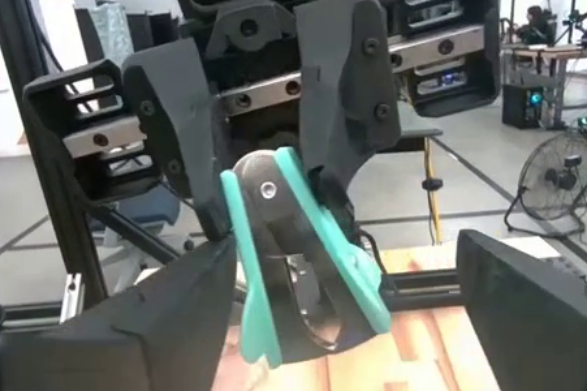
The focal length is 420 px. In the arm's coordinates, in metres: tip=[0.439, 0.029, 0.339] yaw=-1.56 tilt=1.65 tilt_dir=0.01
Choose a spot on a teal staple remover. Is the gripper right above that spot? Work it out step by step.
Teal staple remover: pixel (288, 265)
Spot straight below the gripper: (350, 247)
Error right in the picture ≈ -0.016 m
Error up in the picture ≈ -0.004 m
Picture right, in the arm's axes = (cos(yaw), sin(yaw)) = (cos(-1.56), sin(-1.56)) = (0.011, -1.000)
Picture up, in the arm's axes = (-sin(yaw), cos(yaw)) = (1.000, 0.011)
Move = error right × picture right + error up × picture up = -0.016 × (0.011, -1.000) + (-0.004) × (1.000, 0.011) = (-0.004, 0.016) m
New position = tip + move = (0.439, 0.029) + (-0.004, 0.016) = (0.435, 0.045) m
Distance to move = √((-0.004)² + 0.016²) = 0.016 m
Lined up (within 0.02 m)? 0.016 < 0.02, so yes
